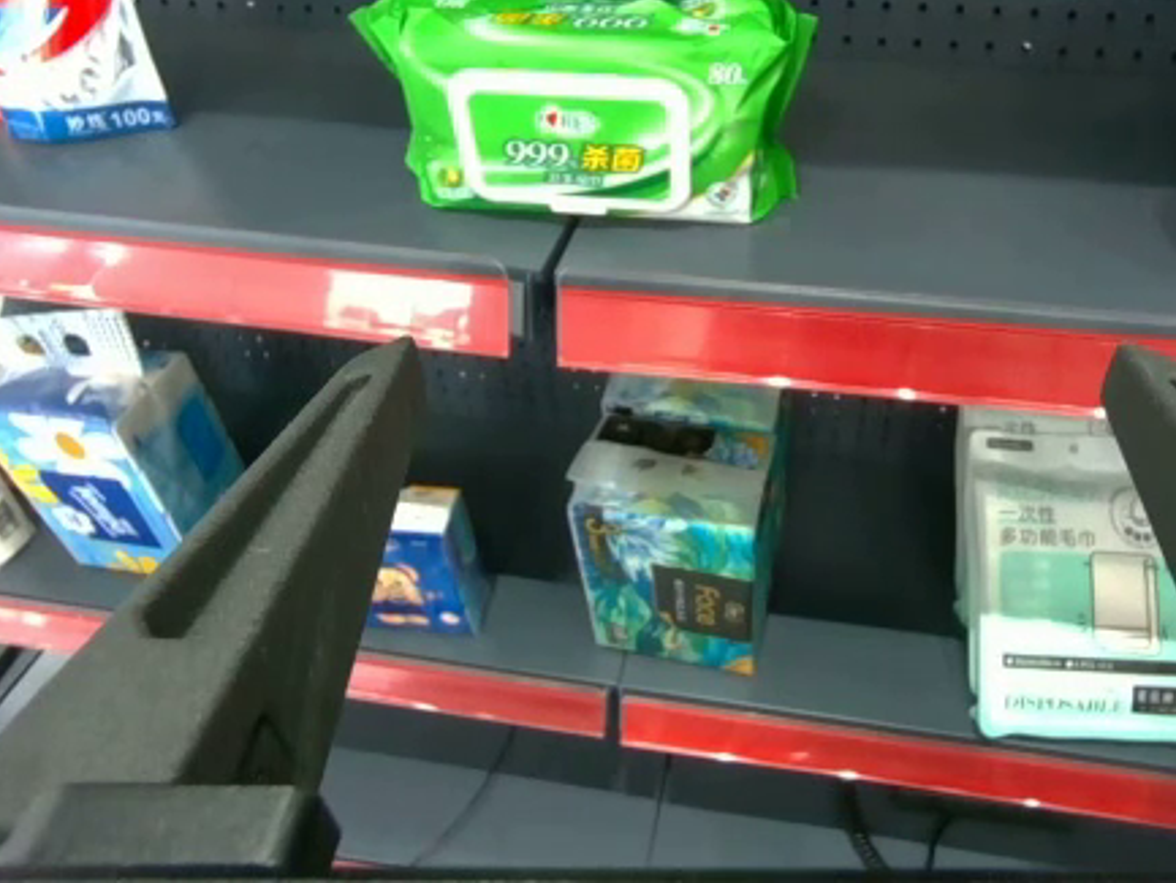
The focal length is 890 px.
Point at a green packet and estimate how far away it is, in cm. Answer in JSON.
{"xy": [598, 96], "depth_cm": 41.2}
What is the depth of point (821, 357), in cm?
42.8
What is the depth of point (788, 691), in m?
0.70
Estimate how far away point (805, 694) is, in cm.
69.7
